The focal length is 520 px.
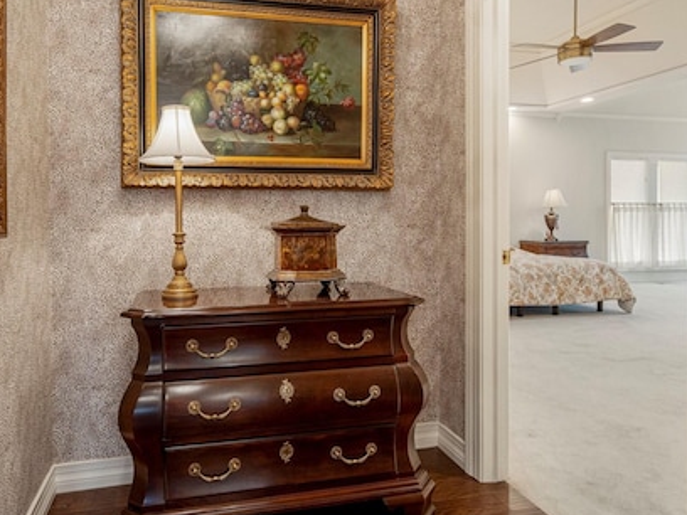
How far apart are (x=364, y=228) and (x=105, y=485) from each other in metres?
1.64

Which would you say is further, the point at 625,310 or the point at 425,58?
the point at 625,310

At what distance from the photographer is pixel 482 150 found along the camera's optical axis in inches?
92.1

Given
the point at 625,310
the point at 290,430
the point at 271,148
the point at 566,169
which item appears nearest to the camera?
the point at 290,430

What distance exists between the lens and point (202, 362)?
71.3 inches

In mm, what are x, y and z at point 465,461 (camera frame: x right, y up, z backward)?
(541, -925, -2530)

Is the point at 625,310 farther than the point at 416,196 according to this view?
Yes

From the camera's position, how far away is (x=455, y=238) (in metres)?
2.55

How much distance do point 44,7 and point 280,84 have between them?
1026 mm

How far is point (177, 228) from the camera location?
1.86 meters

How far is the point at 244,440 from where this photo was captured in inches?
73.3

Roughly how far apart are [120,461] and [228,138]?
1504 mm

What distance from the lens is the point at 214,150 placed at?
2233 millimetres

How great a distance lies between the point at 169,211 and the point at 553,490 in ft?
6.76

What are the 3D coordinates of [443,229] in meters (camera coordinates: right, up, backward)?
(0.48, 0.14, -2.64)

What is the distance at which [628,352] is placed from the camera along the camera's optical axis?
4.83 meters

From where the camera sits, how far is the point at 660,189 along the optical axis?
918 cm

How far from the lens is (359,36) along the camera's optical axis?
95.5 inches

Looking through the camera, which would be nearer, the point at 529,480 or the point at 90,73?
the point at 90,73

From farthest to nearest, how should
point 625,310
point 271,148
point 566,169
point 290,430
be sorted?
point 566,169 → point 625,310 → point 271,148 → point 290,430

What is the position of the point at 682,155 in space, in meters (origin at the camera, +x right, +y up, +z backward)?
(5.52, 1.71, -9.18)

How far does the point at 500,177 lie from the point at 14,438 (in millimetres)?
2124

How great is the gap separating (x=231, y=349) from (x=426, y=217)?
125 centimetres
